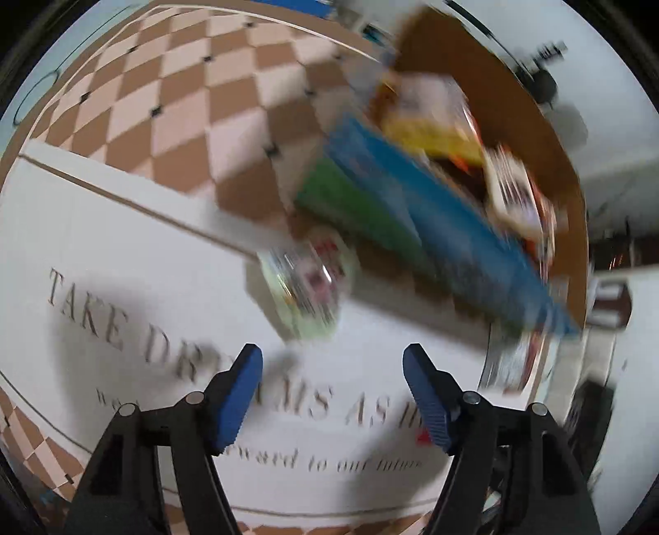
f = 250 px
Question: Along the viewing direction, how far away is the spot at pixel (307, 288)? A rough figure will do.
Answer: Around 16 cm.

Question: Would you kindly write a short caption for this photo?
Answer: A robot gripper reaches towards a small clear wrapped item on a printed surface, beside an open cardboard box of packets.

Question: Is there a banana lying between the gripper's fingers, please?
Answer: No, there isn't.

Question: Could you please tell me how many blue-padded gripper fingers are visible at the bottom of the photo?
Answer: There are two blue-padded gripper fingers visible.

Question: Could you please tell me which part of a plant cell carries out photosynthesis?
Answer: Photosynthesis is carried out in the chloroplasts.

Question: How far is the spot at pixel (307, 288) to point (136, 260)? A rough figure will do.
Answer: ~12 cm

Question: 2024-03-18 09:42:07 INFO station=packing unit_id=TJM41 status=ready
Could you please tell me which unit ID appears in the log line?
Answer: The unit ID in the log line is TJM41.

